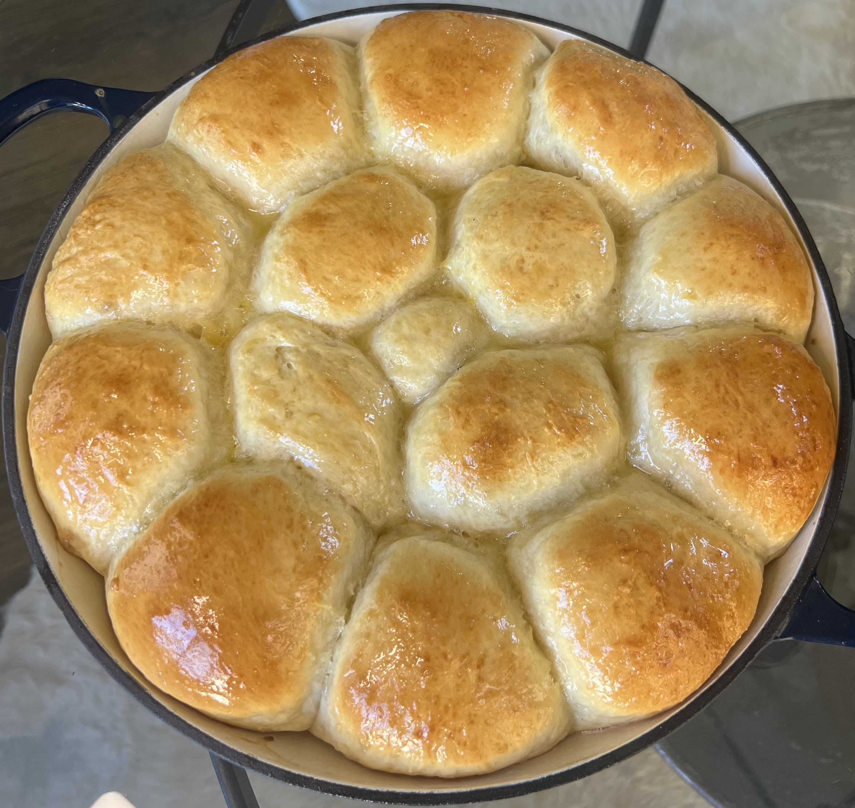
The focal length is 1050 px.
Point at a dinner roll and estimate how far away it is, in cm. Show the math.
Location: (240, 595)
Endpoints: (178, 700), (310, 480)
Apparent size = √((310 - 178)² + (700 - 480)²) = 257 px
Physical size ≈ 8.6 cm
Distance = focal length × physical size / apparent size = 1050 × 8.6 / 257 = 35.1 cm
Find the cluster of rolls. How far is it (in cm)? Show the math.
Location: (429, 394)
Endpoints: (34, 394), (824, 394)
Apparent size = 824 - 34 = 790 px
Physical size ≈ 28.2 cm
Distance = focal length × physical size / apparent size = 1050 × 28.2 / 790 = 37.5 cm
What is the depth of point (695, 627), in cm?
35.2
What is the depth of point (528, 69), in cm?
42.6
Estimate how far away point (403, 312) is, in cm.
38.3
